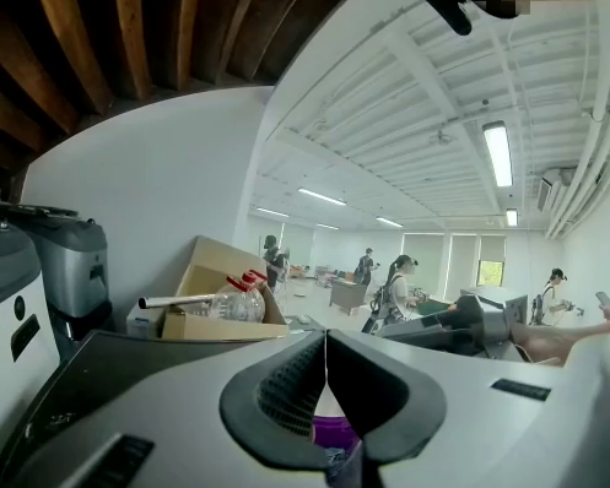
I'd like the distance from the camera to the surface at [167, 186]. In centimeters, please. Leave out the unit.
111.0
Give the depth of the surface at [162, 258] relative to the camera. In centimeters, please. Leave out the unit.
115.1
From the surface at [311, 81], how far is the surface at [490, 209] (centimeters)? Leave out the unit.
431.4
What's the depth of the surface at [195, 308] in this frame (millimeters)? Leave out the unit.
783
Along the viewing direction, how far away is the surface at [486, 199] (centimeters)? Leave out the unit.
250.6
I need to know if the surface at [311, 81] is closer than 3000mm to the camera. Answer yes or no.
yes
